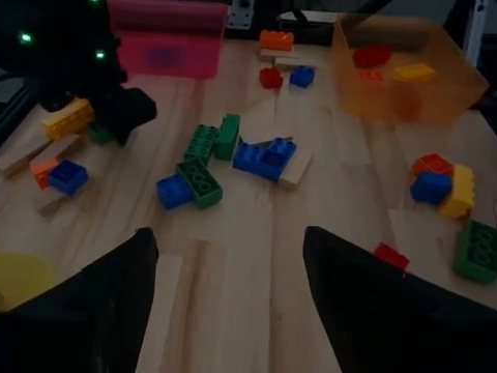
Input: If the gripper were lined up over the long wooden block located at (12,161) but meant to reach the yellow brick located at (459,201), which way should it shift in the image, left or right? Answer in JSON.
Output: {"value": "right"}
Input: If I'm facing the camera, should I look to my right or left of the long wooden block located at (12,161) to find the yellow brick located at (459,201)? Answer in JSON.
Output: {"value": "left"}
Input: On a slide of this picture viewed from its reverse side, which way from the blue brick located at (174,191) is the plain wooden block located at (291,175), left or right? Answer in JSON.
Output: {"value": "left"}
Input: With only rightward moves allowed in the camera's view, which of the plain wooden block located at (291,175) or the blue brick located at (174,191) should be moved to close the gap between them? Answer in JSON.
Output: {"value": "the blue brick"}
